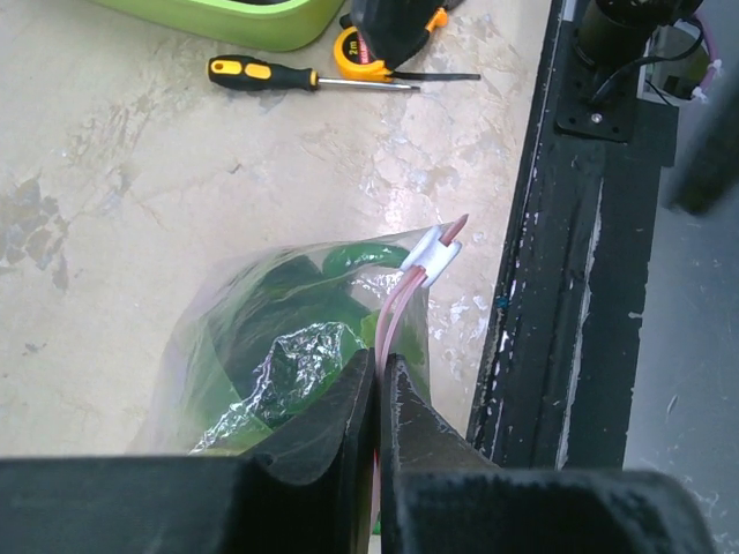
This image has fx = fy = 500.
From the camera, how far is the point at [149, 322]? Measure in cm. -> The camera is 43.6 cm from the point at [149, 322].
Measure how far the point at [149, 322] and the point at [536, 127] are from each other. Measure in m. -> Straight line: 0.389 m.
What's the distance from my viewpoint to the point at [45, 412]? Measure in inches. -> The camera is 16.6 in from the point at [45, 412].
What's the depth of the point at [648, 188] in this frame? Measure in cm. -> Close to 42.8 cm.
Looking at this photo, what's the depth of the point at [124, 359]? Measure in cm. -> Approximately 42.9 cm.
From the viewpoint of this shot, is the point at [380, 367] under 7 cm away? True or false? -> false
